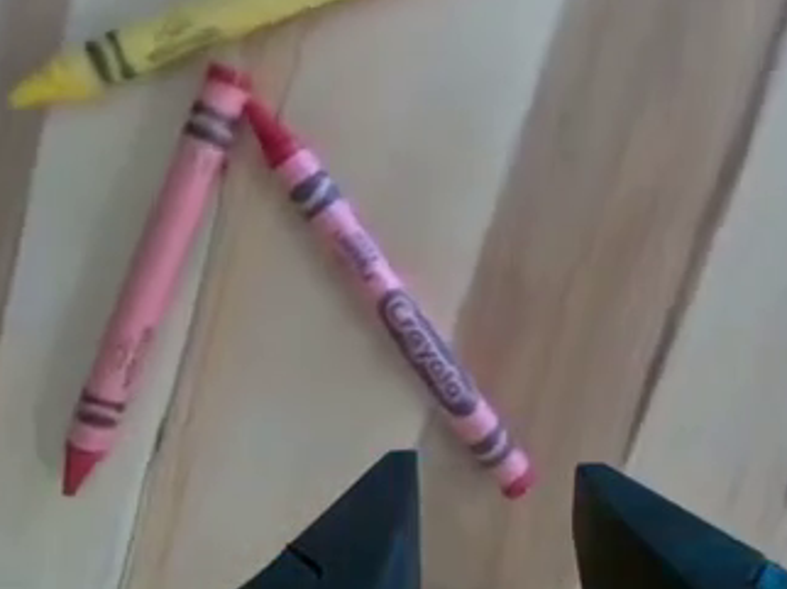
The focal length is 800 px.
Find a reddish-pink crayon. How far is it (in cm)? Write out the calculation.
Location: (321, 204)
Edge pixels: (249, 100), (524, 492)
Size in the image = sqrt((524 - 249)^2 + (492 - 100)^2) = 479 px
Real size: about 9.6 cm
Depth = focal length * real size / size in the image = 800 * 9.6 / 479 = 16.0 cm
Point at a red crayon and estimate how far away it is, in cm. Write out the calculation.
Location: (164, 245)
Edge pixels: (68, 495), (232, 71)
Size in the image = sqrt((232 - 68)^2 + (495 - 71)^2) = 455 px
Real size: about 9.2 cm
Depth = focal length * real size / size in the image = 800 * 9.2 / 455 = 16.2 cm
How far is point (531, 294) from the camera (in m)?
0.16
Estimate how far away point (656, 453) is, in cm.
16.9
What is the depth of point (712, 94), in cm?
15.2
